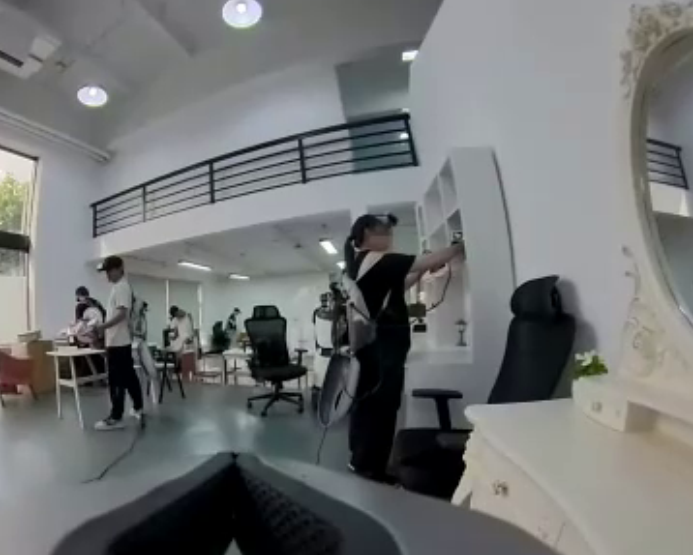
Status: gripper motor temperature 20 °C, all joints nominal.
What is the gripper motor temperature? The gripper motor temperature is 20 °C.
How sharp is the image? Somewhat soft and blurry
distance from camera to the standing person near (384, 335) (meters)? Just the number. 1.54
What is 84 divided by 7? 12
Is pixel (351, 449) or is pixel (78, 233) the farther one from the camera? pixel (78, 233)
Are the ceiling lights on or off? The ceiling lights are on.
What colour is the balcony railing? Black
